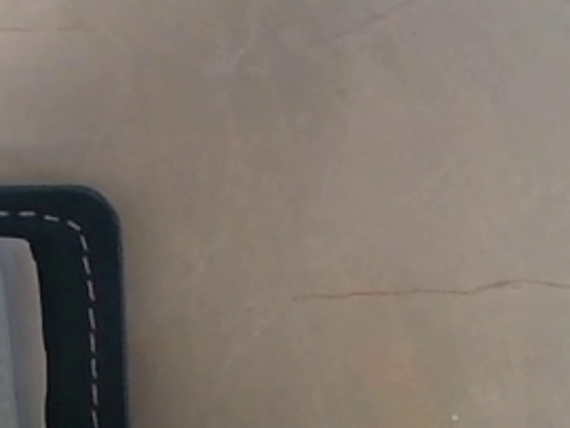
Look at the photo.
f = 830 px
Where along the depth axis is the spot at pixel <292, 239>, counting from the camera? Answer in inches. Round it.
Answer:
~4 in
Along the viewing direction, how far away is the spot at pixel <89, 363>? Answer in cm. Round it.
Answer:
~9 cm
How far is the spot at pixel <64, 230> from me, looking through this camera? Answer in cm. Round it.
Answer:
~8 cm
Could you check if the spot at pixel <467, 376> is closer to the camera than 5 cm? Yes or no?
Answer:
No
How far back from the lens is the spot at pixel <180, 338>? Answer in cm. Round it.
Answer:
~9 cm
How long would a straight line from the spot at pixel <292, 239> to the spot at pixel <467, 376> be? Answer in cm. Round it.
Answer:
~3 cm
